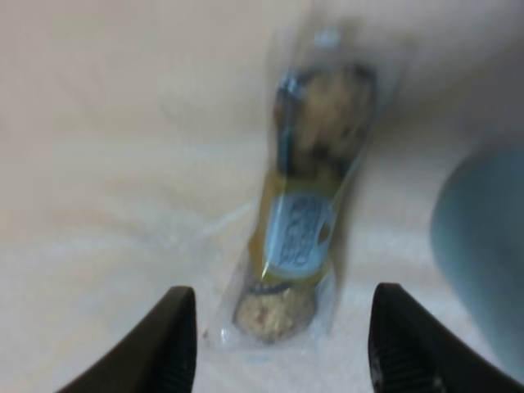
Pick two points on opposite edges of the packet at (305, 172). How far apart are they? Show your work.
True size: about 15.5 cm
Opposite edges: (252, 348), (351, 21)
Apparent size = sqrt((351 - 252)^2 + (348 - 21)^2) = 342 px
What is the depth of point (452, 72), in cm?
20.2
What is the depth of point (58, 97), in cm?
20.3
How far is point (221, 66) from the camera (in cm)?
20.0
